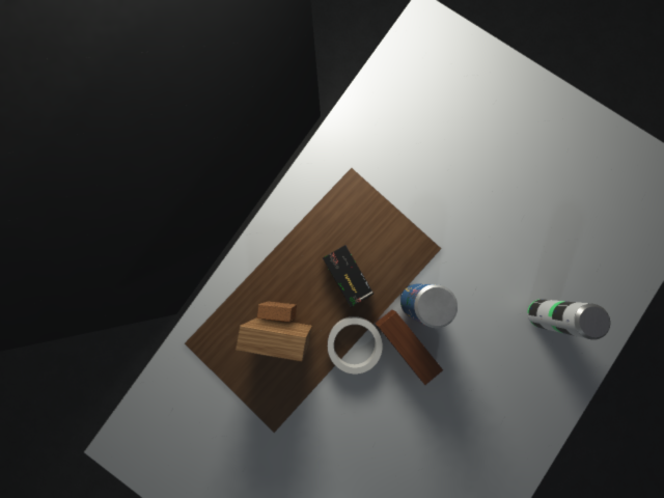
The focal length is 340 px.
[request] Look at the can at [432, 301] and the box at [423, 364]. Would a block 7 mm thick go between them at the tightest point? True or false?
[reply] True
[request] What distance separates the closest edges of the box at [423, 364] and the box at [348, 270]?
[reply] 47 mm
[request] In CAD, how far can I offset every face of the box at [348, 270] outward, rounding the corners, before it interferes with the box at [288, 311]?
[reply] 84 mm
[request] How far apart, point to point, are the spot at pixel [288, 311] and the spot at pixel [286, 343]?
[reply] 67 mm
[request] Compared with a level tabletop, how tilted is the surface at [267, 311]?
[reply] 1 degree
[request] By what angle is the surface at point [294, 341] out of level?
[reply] 1 degree
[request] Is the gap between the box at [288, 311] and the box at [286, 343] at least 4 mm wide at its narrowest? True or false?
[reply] True
